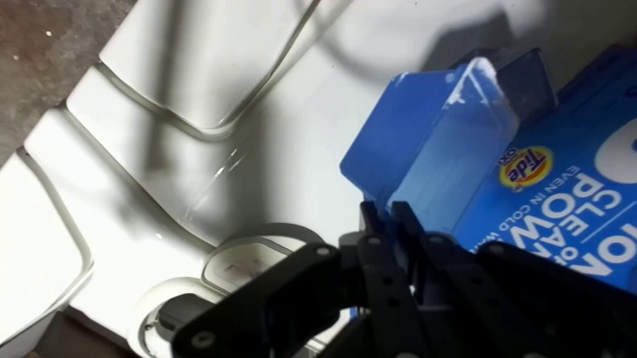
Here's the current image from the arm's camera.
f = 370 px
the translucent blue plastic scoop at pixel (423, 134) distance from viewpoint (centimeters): 15.8
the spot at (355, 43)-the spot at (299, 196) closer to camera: spot at (355, 43)
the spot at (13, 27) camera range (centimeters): 96.1
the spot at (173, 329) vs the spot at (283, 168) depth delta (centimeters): 8.8
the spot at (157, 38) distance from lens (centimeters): 31.9
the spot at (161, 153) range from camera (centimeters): 33.9
